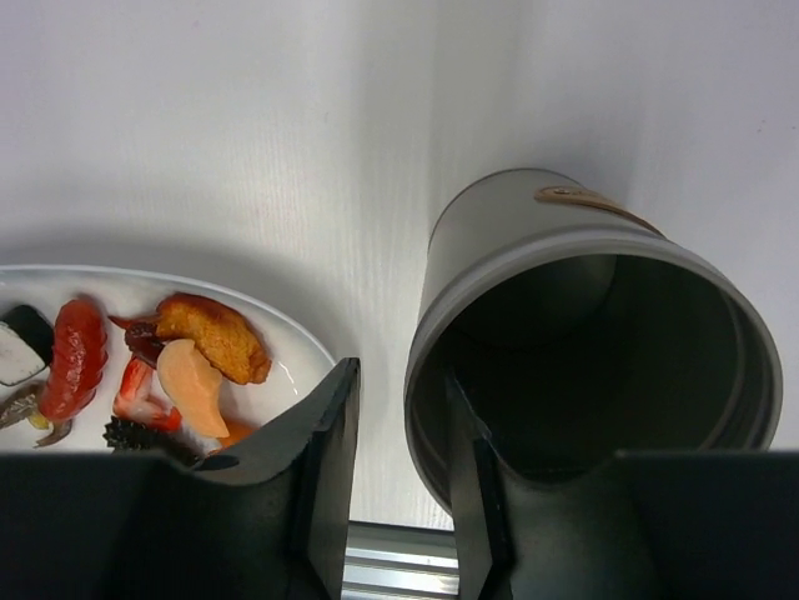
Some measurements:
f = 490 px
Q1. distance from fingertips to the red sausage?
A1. 24.6 centimeters

